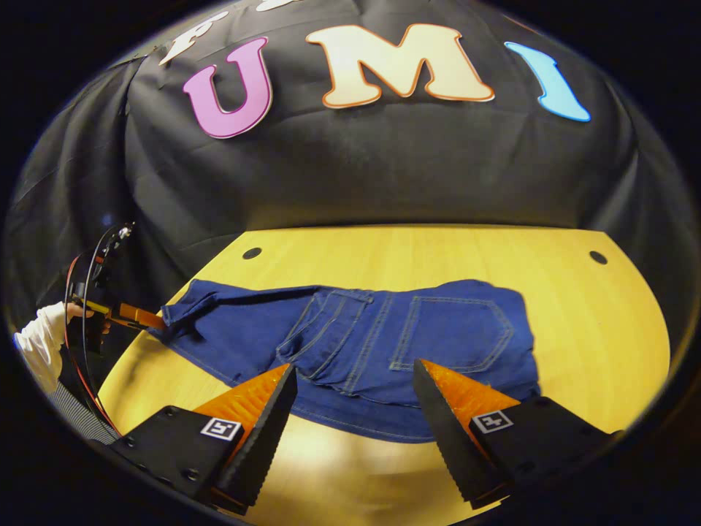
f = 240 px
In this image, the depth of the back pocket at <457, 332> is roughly 25.0 cm.
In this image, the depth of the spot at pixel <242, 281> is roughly 46.5 cm.
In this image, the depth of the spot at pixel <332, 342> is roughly 27.9 cm.
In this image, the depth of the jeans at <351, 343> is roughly 27.1 cm.
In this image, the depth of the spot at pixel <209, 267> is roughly 54.8 cm.
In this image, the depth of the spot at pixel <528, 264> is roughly 36.9 cm.
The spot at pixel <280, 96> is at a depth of 37.4 cm.
